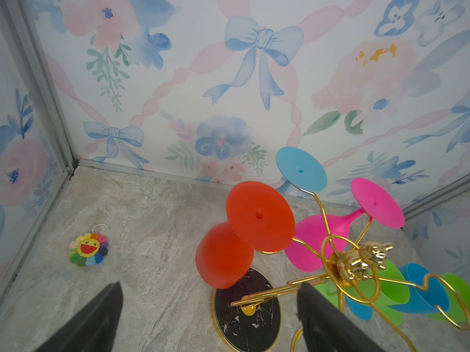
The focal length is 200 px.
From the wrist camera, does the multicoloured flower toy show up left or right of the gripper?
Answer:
Left
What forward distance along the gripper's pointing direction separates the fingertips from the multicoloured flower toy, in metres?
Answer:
0.245 m
